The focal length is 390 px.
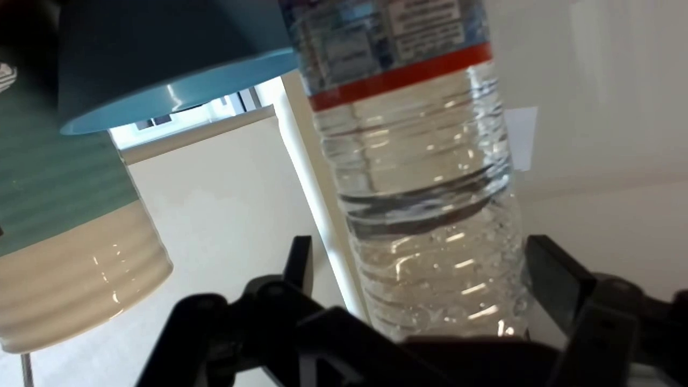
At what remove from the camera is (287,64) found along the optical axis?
0.995 feet

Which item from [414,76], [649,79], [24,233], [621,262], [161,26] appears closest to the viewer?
[414,76]

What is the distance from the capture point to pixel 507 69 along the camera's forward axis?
3.515 feet

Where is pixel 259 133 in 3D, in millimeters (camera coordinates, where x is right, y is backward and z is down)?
(-267, -1212, -195)

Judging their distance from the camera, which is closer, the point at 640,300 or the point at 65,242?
the point at 640,300

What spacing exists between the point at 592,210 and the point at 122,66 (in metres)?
1.264

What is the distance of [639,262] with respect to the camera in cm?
115.0

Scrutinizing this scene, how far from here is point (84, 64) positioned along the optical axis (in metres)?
0.201

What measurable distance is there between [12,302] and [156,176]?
75.5cm

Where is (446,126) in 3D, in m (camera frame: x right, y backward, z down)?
(0.028, -0.111, -0.020)

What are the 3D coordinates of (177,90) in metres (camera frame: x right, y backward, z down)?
(-0.144, -0.336, -0.090)

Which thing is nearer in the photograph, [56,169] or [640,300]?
[640,300]

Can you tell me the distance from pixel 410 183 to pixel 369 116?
23 millimetres

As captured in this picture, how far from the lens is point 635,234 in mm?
1111

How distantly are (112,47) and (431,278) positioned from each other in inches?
7.48

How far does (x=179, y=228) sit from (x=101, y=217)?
0.772 m

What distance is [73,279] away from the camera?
0.270 metres

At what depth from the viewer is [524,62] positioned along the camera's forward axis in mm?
1034

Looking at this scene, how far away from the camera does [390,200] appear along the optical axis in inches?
4.65

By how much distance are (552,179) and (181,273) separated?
1075 mm

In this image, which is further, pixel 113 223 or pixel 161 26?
pixel 113 223

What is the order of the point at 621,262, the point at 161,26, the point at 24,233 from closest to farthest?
1. the point at 161,26
2. the point at 24,233
3. the point at 621,262

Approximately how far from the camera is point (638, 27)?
2.851 ft
